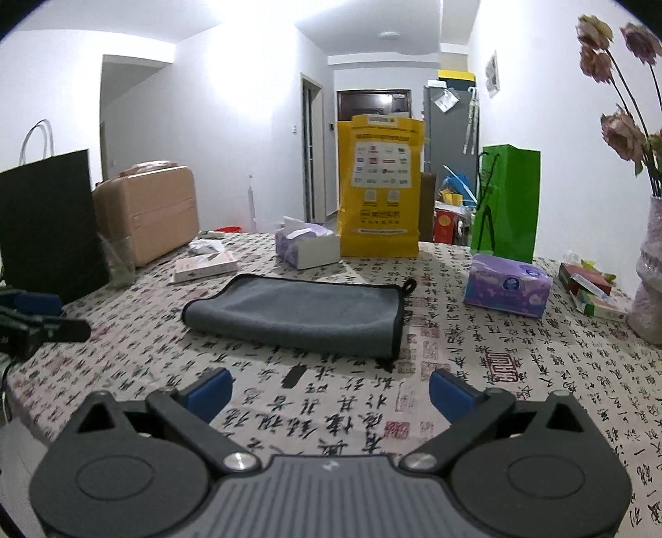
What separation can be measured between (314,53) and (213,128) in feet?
6.338

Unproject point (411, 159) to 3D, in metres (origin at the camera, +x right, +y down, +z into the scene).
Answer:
(0.164, -0.287, 0.570)

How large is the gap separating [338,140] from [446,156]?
8.683 ft

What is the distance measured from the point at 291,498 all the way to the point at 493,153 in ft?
2.301

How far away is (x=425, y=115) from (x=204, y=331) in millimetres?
3153

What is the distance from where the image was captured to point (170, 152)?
2.974 m

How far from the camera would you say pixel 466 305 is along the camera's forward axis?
460mm

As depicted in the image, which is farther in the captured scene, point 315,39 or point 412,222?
point 315,39

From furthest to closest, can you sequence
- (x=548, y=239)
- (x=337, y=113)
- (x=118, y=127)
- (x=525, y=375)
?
(x=337, y=113) → (x=118, y=127) → (x=548, y=239) → (x=525, y=375)

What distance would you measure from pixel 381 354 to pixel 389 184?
384 mm

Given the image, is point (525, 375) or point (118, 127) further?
point (118, 127)

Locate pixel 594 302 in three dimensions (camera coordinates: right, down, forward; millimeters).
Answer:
(478, 5, 406)

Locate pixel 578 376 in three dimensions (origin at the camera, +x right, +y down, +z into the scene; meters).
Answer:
(0.304, 0.094, 0.279)

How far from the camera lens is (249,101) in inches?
101.63

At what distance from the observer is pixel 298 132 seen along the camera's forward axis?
3.267m

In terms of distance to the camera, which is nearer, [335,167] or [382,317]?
[382,317]

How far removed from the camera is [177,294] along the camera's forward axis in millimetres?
525

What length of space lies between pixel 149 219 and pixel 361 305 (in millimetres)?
583

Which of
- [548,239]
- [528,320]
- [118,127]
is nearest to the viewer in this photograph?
[528,320]

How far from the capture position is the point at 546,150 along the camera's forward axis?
39.41 inches

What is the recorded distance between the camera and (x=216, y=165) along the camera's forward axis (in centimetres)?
293.0

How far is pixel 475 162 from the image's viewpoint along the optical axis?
8.674ft

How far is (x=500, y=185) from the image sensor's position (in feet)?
1.695
